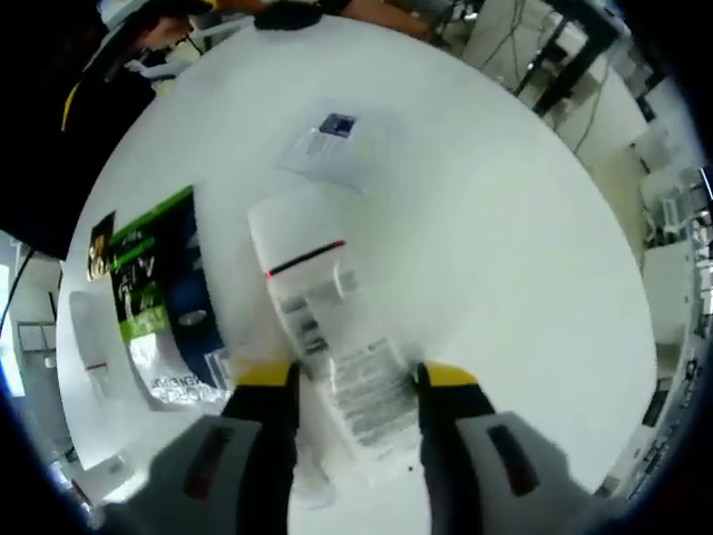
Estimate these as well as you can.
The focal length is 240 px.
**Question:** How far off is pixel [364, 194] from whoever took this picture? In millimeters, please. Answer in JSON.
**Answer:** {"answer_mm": 134}

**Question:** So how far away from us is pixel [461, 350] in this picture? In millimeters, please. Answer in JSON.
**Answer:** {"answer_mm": 123}

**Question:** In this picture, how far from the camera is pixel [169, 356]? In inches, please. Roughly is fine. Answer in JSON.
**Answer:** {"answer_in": 5}

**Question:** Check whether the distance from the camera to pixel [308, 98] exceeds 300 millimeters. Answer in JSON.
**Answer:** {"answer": false}

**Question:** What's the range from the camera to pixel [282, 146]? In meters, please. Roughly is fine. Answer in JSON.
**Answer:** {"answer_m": 0.14}

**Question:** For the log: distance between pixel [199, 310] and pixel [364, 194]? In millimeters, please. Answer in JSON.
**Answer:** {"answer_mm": 125}

